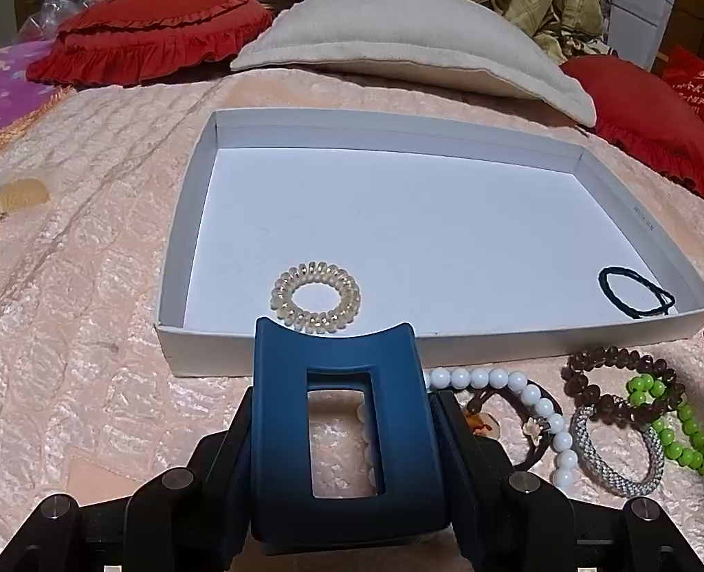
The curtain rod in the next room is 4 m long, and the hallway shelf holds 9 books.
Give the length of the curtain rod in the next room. The curtain rod in the next room is 4 m long.
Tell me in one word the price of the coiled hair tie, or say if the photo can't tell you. Unknown
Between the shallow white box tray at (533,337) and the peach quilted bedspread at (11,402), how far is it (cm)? roughly 24.1 cm
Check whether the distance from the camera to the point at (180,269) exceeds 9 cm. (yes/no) yes
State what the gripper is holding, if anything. Nothing that can be seen
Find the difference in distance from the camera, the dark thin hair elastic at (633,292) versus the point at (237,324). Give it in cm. roughly 5.9 cm
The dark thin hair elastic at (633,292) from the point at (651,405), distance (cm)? roughly 11.0 cm
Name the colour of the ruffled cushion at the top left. Red
